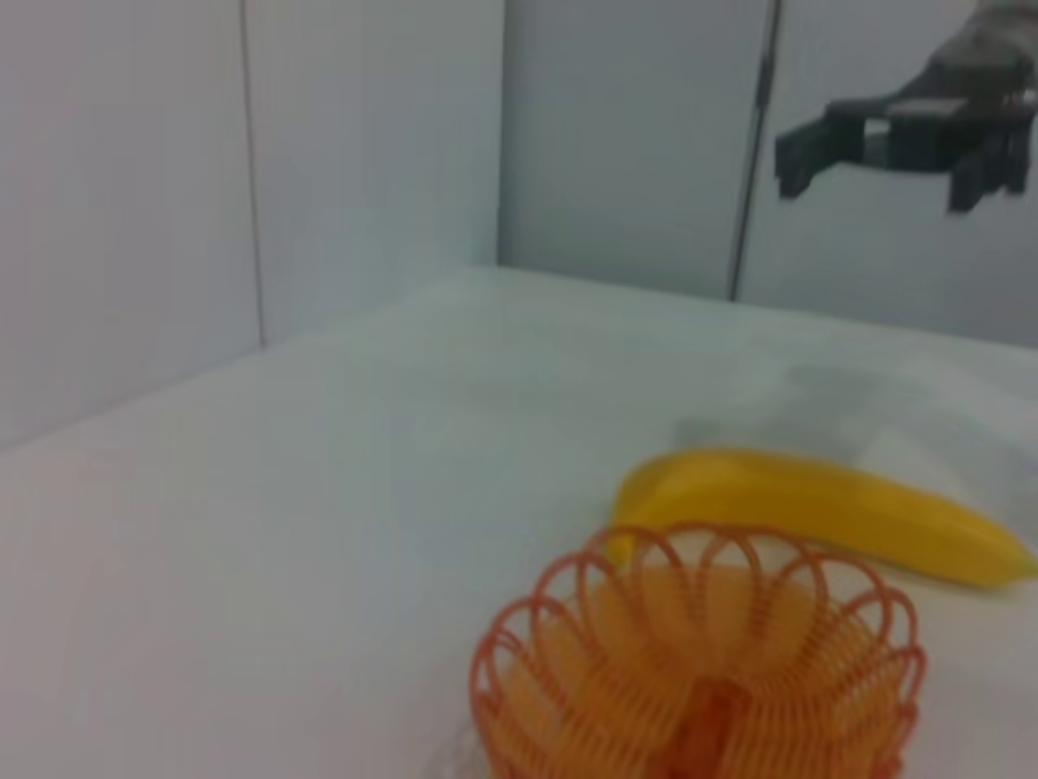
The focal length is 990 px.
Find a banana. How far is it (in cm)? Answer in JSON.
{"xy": [870, 515], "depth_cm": 45.3}
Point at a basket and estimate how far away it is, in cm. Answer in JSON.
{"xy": [716, 658], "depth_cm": 36.0}
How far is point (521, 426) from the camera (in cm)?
59.9
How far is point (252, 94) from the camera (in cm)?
65.1
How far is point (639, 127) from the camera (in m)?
0.92
